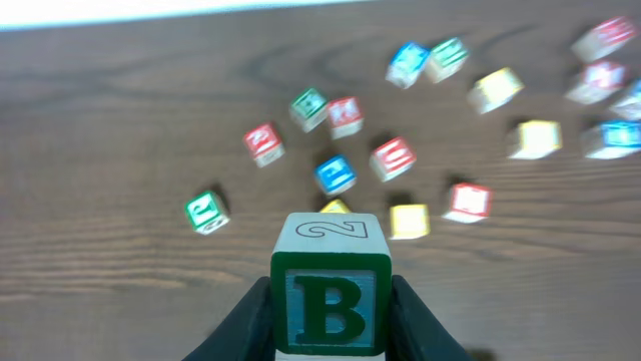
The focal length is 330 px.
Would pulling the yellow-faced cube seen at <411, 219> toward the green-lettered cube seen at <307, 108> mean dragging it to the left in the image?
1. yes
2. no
1
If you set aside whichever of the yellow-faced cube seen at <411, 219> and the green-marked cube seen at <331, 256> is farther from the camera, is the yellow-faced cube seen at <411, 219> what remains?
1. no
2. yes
1
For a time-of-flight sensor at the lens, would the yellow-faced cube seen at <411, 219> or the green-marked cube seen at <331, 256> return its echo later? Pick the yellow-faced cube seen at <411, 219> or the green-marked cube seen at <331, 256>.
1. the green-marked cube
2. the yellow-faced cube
2
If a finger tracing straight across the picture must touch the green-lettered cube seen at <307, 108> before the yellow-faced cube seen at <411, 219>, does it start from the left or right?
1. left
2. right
1
